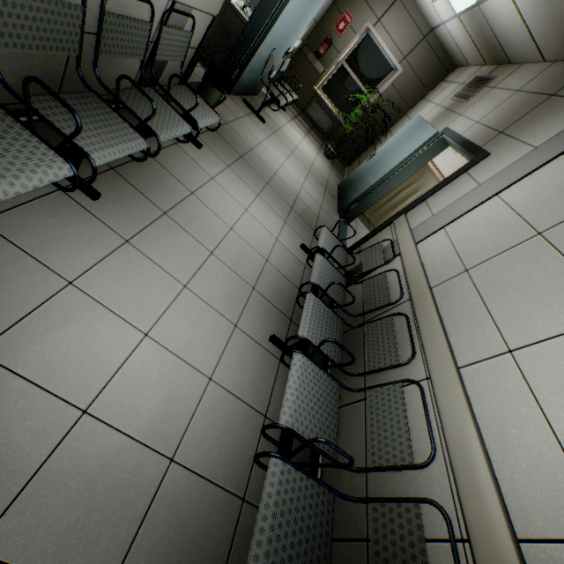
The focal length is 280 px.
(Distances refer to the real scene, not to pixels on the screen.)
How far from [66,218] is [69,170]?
18.2 inches

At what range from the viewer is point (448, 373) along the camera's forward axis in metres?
1.71

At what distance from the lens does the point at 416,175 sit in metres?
5.71

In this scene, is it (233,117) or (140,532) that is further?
(233,117)

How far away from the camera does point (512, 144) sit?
287 cm

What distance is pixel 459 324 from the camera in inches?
76.1

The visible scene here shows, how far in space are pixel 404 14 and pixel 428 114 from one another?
260 centimetres

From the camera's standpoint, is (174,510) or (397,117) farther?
(397,117)

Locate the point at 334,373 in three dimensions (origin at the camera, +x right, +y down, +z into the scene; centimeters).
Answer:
(48, 83, 257)

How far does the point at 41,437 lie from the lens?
1.20 meters

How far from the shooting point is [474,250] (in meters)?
2.29

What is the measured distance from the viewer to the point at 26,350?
4.31 ft

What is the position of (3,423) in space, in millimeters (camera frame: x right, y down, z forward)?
(-1130, 575, 1146)

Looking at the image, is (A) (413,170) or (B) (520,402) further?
(A) (413,170)

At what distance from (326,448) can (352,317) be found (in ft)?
5.02

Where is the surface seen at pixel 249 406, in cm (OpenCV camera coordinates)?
(-23, 87, 197)

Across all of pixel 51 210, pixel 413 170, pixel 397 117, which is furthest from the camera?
pixel 397 117

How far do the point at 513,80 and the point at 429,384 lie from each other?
457 cm

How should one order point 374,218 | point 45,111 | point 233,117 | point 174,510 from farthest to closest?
point 374,218 → point 233,117 → point 45,111 → point 174,510

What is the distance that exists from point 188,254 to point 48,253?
35.9 inches

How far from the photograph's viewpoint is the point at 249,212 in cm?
332

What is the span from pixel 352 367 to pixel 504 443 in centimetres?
120

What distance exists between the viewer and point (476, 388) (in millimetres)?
1579
